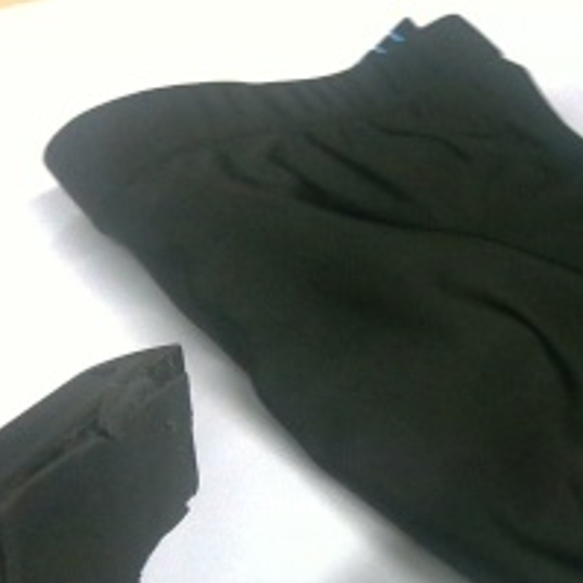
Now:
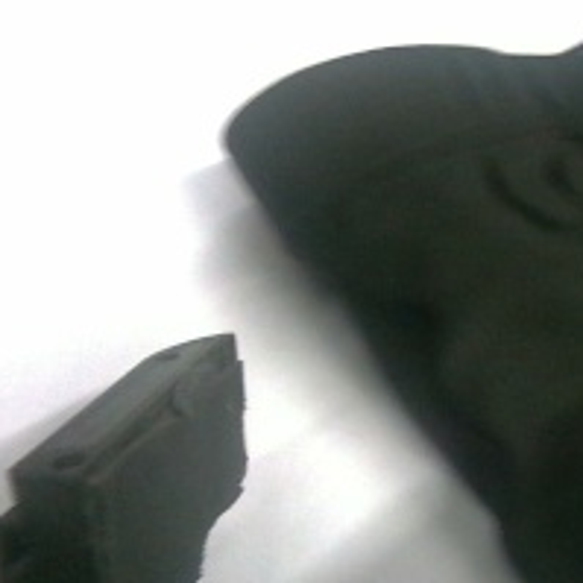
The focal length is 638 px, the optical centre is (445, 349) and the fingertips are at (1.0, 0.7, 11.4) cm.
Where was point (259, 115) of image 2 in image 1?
[64, 137]
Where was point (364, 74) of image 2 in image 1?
[136, 105]
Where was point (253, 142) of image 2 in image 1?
[60, 155]
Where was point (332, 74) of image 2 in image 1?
[113, 107]
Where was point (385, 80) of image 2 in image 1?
[150, 107]
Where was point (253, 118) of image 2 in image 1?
[60, 140]
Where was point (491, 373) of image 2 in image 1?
[238, 295]
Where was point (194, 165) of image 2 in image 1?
[38, 190]
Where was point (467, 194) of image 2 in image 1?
[205, 174]
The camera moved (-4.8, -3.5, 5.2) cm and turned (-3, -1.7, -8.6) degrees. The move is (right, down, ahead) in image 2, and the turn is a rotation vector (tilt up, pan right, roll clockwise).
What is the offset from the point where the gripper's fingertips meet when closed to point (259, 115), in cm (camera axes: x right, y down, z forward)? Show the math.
Match in image 1: (64, 137)
Lens distortion: small
Without the rotation = (64, 137) rotated by (3, 1.7, 8.6) degrees = (120, 49)
Shift in x = 120 - 259 = -139 px
Pixels from centre = 120 - 445 = -325 px
Depth = (focal length × move right - pixels from centre × move ahead) / shift = (638 × (-4.8) - (-325) × 5.2) / (-139) = (-3062.4 - (-1690)) / (-139) = -1372.4 / (-139) = 9.9 cm
Right of the camera = (x - centre x) × depth / focal length = (259 - 445) × 9.9 / 638 = -2.9 cm
Down from the camera = (y - centre y) × depth / focal length = (115 - 349) × 9.9 / 638 = -3.6 cm
From the fingertips = (right, down, depth) - fingertips = (-2.9, -3.6, 9.9) - (1.0, 0.7, 11.4) = (-3.9, -4.3, -1.5) cm
Would closing now pinch that exact spot? no
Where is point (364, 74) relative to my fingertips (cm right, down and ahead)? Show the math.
Match in image 1: (136, 105)
Lens distortion: small
Without the rotation = (136, 105) rotated by (3, 1.7, 8.6) degrees = (195, 27)
Shift in x = 195 - 364 = -169 px
Pixels from centre = 195 - 445 = -250 px
Depth = (focal length × move right - pixels from centre × move ahead) / shift = (638 × (-4.8) - (-250) × 5.2) / (-169) = (-3062.4 - (-1300)) / (-169) = -1762.4 / (-169) = 10.4 cm
Right of the camera = (x - centre x) × depth / focal length = (364 - 445) × 10.4 / 638 = -1.3 cm
Down from the camera = (y - centre y) × depth / focal length = (74 - 349) × 10.4 / 638 = -4.5 cm
From the fingertips = (right, down, depth) - fingertips = (-1.3, -4.5, 10.4) - (1.0, 0.7, 11.4) = (-2.3, -5.2, -1.0) cm
Would closing now pinch that exact spot? no
